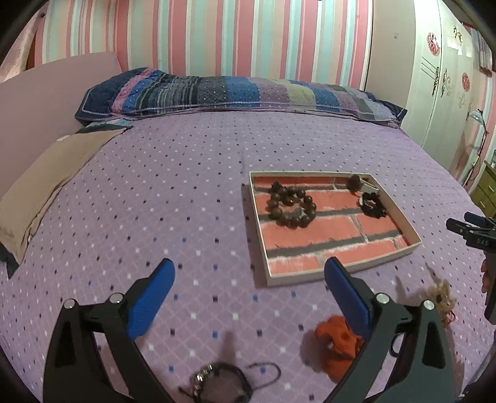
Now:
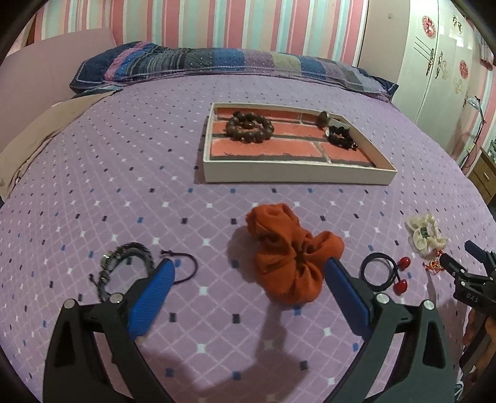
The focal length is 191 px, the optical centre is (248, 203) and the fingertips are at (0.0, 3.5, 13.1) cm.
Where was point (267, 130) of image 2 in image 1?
[311, 212]
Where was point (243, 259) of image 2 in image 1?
[312, 357]
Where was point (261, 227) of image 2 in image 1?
[336, 349]
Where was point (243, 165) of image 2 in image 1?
[306, 274]
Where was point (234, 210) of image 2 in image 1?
[299, 315]
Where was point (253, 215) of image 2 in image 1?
[325, 334]
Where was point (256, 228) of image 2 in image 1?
[330, 346]
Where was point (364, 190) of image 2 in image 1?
[394, 267]
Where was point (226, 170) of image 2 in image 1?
[289, 279]
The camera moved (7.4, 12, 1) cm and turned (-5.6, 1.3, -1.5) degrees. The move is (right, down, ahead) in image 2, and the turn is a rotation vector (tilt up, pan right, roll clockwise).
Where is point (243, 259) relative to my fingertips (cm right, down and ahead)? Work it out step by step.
Same point in image 1: (312, 357)
Lens distortion: too large to triangulate
Depth ≈ 17.5 cm
Right of the camera ≈ -0.4 cm
Down from the camera ≈ 5.3 cm
From the fingertips = (right, down, depth) − fingertips = (-0.4, 5.3, 17.5) − (0.0, 3.5, 13.1) = (-0.4, 1.8, 4.4) cm
Is that point where the fingertips would close? no
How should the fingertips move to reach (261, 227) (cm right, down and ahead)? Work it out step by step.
Same point in image 1: (336, 349)
Lens distortion: too large to triangulate
Depth ≈ 14.0 cm
Right of the camera = (x − centre x) × depth / focal length = (261 − 248) × 14.0 / 191 = 1.0 cm
Down from the camera = (y − centre y) × depth / focal length = (227 − 203) × 14.0 / 191 = 1.8 cm
From the fingertips = (right, down, depth) − fingertips = (1.0, 1.8, 14.0) − (0.0, 3.5, 13.1) = (1.0, -1.7, 0.9) cm
Is that point where the fingertips would close? maybe
